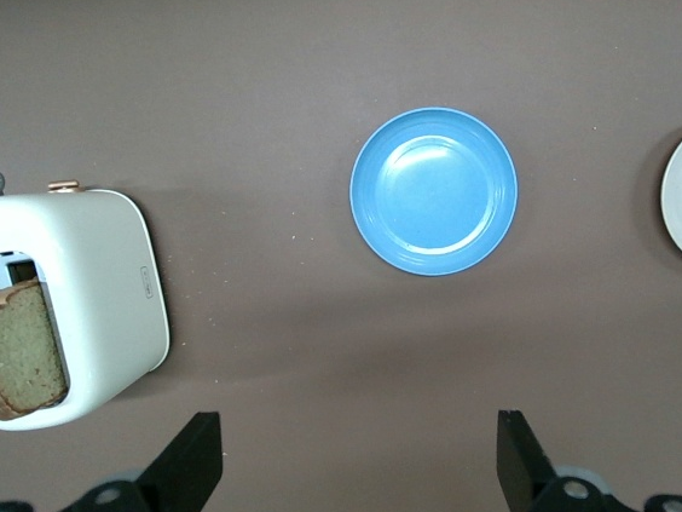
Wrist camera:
(1) What's the actual width across the blue plate, in inches? No need to be exact. Digits only.
Solution: 8
(2) Length of the straight line joining the toaster @ <70, 235> and the blue plate @ <433, 189>, in inches? No need to be exact. Digits only.
Solution: 15
(3) For this image, determine the depth of the blue plate. (in inches) No need to be exact. Digits only.
Solution: 22
